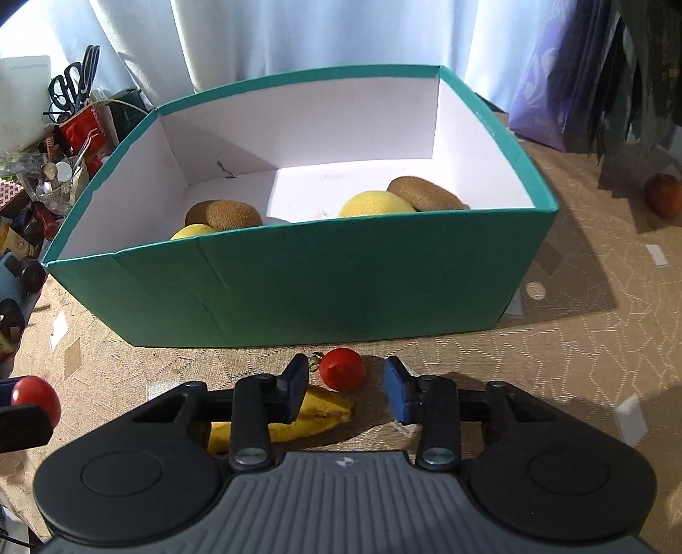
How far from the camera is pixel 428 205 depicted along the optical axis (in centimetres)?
22.1

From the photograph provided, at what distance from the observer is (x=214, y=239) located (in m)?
0.120

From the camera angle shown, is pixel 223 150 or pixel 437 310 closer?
pixel 437 310

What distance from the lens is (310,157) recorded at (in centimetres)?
31.4

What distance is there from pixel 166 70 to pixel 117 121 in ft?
0.459

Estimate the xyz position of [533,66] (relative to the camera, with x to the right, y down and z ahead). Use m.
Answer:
(0.219, -0.257, 0.254)

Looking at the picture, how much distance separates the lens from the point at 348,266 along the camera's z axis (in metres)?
0.139

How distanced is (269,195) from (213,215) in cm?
7.9

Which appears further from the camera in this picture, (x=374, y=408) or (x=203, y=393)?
(x=374, y=408)

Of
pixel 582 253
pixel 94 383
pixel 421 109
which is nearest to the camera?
pixel 94 383

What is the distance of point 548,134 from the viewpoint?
31.0 centimetres

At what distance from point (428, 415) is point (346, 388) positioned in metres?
0.113

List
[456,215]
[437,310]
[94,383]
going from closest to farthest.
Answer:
[456,215] < [437,310] < [94,383]

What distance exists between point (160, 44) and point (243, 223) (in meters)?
0.426

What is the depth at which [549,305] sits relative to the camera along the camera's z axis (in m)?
0.209

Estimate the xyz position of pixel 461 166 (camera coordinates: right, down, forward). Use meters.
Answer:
(0.097, -0.100, 0.238)

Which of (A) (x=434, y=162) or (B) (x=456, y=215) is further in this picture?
(A) (x=434, y=162)

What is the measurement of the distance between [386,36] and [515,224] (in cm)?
47.2

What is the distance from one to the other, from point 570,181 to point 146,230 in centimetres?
45.9

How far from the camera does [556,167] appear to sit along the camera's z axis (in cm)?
30.7

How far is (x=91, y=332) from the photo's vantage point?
0.742 feet

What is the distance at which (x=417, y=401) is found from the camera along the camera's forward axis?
8.8 centimetres

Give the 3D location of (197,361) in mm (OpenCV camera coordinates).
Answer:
(-106, 53, 206)
